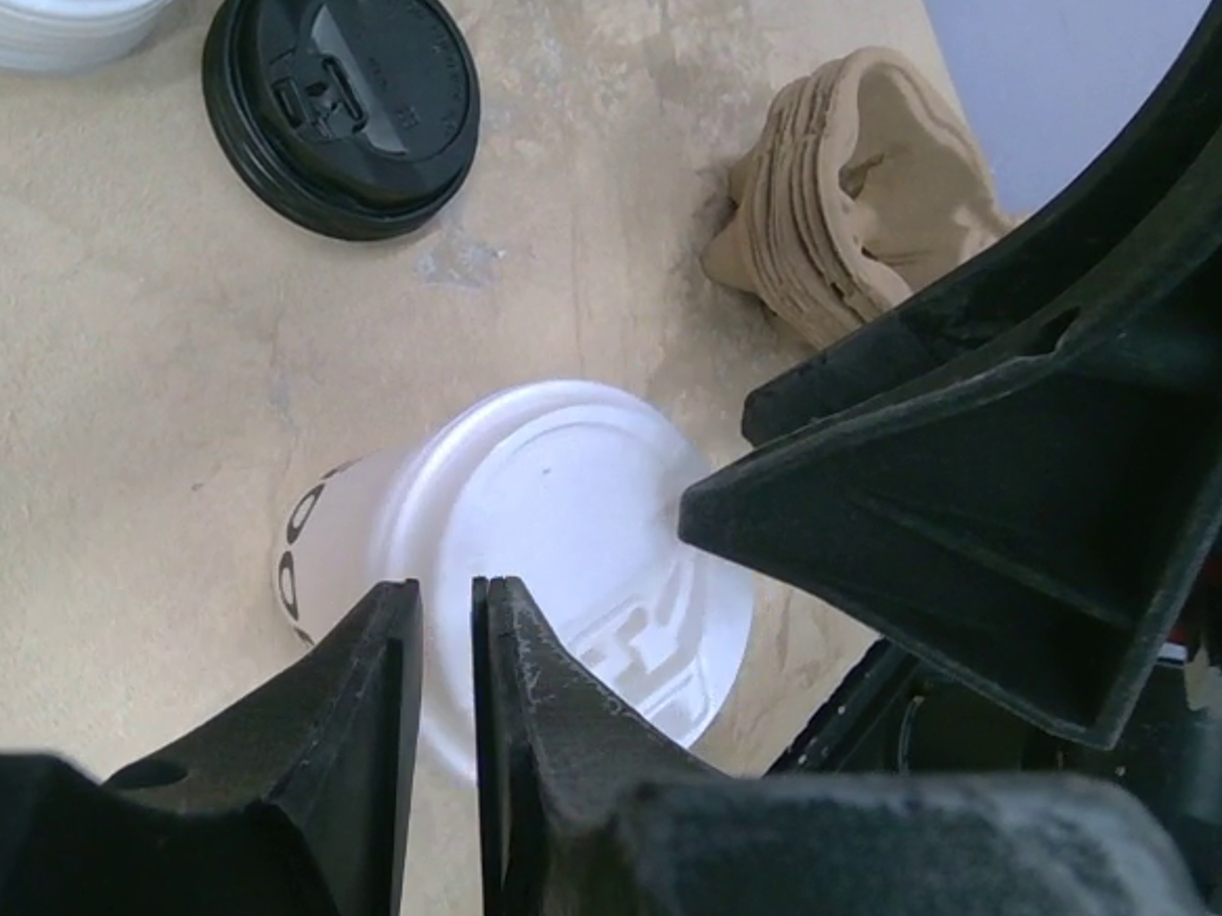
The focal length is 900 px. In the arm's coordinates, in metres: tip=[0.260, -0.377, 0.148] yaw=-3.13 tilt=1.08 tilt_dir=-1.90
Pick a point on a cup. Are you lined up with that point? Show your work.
Cup: pixel (539, 520)
Where the gripper would land if lowered straight down: (220, 587)
Error right in the picture ≈ 0.028 m
Error up in the picture ≈ 0.014 m
Picture right, in the arm's axes = (cos(yaw), sin(yaw)) = (cos(-3.13), sin(-3.13)) = (-1.000, -0.012)
Picture up, in the arm's axes = (-sin(yaw), cos(yaw)) = (0.012, -1.000)
Move = error right * picture right + error up * picture up = 0.028 * (-1.000, -0.012) + 0.014 * (0.012, -1.000) = (-0.028, -0.014) m
New position = tip + move = (0.260, -0.377) + (-0.028, -0.014) = (0.232, -0.391) m
Length of the move = sqrt((-0.028)^2 + (-0.014)^2) = 0.031 m
Lined up (within 0.02 m)? 0.031 >= 0.02, so no
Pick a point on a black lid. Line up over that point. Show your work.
Black lid: pixel (340, 63)
Where the gripper would land if lowered straight down: (220, 587)
Error right in the picture ≈ 0.021 m
Error up in the picture ≈ 0.157 m
Picture right, in the arm's axes = (cos(yaw), sin(yaw)) = (cos(-3.13), sin(-3.13)) = (-1.000, -0.012)
Picture up, in the arm's axes = (-sin(yaw), cos(yaw)) = (0.012, -1.000)
Move = error right * picture right + error up * picture up = 0.021 * (-1.000, -0.012) + 0.157 * (0.012, -1.000) = (-0.019, -0.157) m
New position = tip + move = (0.260, -0.377) + (-0.019, -0.157) = (0.241, -0.534) m
Length of the move = sqrt((-0.019)^2 + (-0.157)^2) = 0.158 m
Lined up before moving (within 0.02 m)? 0.158 >= 0.02, so no
